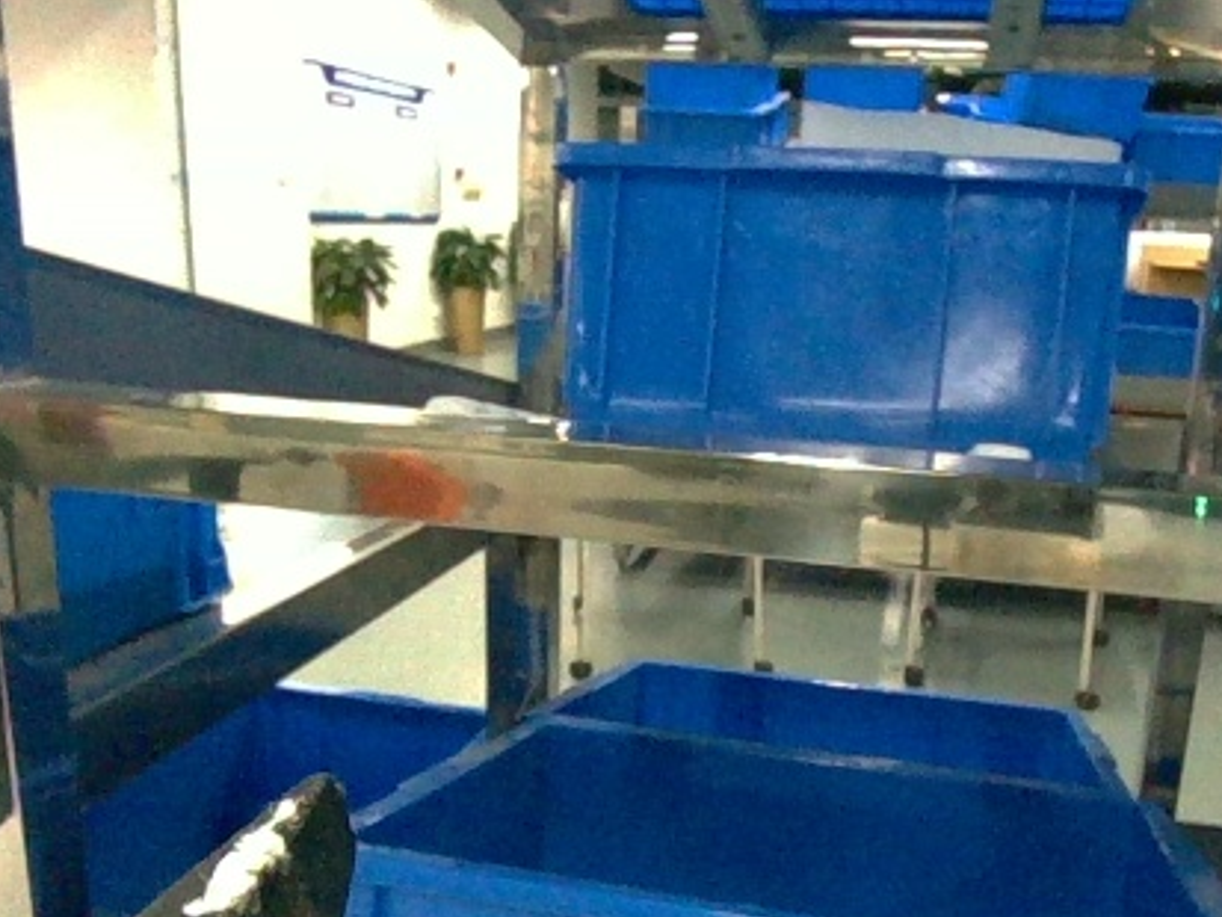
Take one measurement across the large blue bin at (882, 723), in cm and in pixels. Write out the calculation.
Actual size ≈ 47.5 cm
Edges: (588, 683), (1107, 754)
Size in pixels = √((1107 − 588)² + (754 − 683)²) = 524 px
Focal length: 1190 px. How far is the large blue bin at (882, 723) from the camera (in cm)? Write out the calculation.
Distance = focal length × actual size ÷ size in pixels = 1190 × 47.5 ÷ 524 = 107.9 cm
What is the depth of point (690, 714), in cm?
124.7
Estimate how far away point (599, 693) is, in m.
1.107
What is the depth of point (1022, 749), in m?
1.168
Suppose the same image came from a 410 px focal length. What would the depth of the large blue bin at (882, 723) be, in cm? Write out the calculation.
Distance = focal length × actual size ÷ size in pixels = 410 × 47.5 ÷ 524 = 37.2 cm
